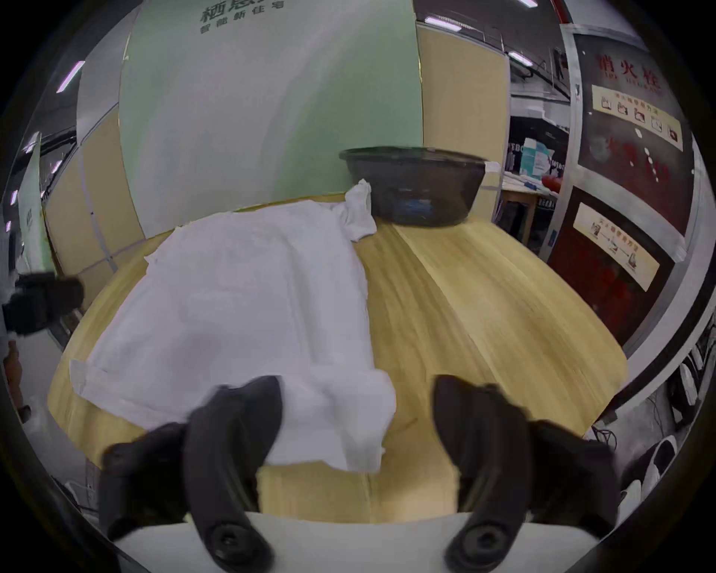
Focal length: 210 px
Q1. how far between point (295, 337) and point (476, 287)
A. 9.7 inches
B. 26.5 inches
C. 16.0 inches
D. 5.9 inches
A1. A

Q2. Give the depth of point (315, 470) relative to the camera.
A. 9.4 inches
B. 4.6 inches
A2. B

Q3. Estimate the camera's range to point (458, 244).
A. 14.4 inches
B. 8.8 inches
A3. A

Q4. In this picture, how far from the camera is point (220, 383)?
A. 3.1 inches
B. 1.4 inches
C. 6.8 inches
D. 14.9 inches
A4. C

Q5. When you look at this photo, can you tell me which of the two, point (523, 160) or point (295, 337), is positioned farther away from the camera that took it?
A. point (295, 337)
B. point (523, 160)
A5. B

